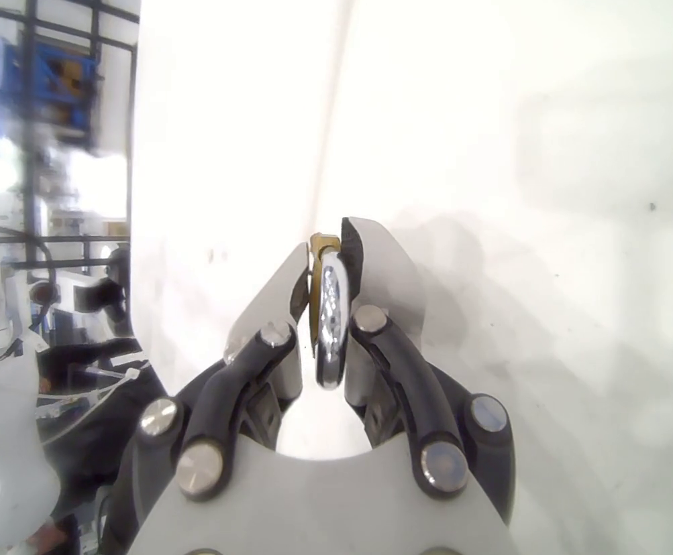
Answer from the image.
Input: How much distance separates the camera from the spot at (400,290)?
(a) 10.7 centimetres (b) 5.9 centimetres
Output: (a) 10.7 centimetres
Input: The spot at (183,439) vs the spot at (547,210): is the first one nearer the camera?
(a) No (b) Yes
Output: (b) Yes
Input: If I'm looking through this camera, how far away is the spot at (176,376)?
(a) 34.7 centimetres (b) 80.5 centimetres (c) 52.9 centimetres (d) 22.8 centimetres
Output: (a) 34.7 centimetres
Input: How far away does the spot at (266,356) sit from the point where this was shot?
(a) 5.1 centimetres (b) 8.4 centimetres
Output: (b) 8.4 centimetres
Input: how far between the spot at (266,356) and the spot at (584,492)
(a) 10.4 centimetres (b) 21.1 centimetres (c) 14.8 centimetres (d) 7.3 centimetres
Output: (a) 10.4 centimetres
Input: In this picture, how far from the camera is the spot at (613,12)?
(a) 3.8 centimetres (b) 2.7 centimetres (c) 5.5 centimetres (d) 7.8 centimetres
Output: (d) 7.8 centimetres
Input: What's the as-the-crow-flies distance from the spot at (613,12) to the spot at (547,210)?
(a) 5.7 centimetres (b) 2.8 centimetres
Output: (a) 5.7 centimetres
